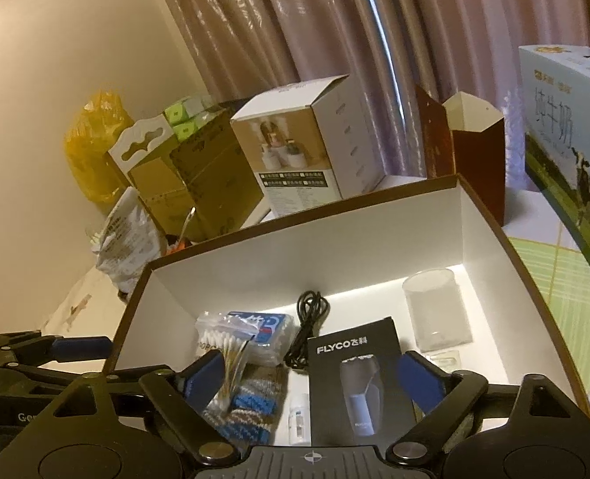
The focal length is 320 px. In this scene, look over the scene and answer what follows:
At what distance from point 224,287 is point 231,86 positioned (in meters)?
1.615

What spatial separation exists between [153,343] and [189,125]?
111.7 centimetres

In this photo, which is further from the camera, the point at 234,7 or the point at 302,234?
the point at 234,7

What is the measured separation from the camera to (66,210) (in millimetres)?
1294

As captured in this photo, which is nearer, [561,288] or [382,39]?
[561,288]

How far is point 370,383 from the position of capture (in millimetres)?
229

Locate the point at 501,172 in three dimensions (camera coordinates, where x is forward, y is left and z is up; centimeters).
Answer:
(30.6, -22.3, 8.0)

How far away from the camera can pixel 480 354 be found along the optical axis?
25.0 cm

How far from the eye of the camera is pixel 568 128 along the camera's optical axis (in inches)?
9.90

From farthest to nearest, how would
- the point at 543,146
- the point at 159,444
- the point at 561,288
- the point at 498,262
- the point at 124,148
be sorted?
1. the point at 124,148
2. the point at 543,146
3. the point at 561,288
4. the point at 498,262
5. the point at 159,444

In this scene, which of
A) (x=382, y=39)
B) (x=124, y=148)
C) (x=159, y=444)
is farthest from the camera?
(x=124, y=148)

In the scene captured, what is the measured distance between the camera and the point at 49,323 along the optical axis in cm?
121.8

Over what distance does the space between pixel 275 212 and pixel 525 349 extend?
1.351 ft

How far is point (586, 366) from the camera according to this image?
0.625 feet

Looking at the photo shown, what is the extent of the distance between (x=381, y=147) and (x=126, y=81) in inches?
51.66

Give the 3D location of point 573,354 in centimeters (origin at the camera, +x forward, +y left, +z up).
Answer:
(20.6, -25.2, -9.7)

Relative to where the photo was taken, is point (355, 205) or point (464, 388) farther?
point (355, 205)

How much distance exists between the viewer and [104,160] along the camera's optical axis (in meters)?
1.202

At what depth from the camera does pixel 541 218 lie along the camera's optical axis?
339 mm

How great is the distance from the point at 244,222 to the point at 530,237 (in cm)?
105.6

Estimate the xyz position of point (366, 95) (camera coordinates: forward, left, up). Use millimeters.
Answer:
(1253, -283, 602)

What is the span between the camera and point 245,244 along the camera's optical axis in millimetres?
331

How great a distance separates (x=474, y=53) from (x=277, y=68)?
32.22 inches
